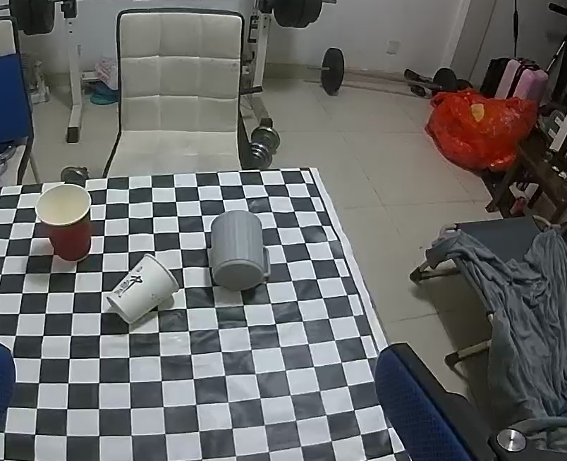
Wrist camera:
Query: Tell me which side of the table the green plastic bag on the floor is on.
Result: The plastic bag on the floor is red-orange, not green, and it is to the right of the table.
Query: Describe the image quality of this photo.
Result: The photo is somewhat soft and grainy, but the main objects are still recognisable.
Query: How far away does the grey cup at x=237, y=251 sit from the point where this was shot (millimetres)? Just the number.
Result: 664
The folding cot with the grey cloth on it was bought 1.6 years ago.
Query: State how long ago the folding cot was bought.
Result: The folding cot was bought 1.6 years ago.
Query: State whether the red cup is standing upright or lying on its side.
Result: Standing upright
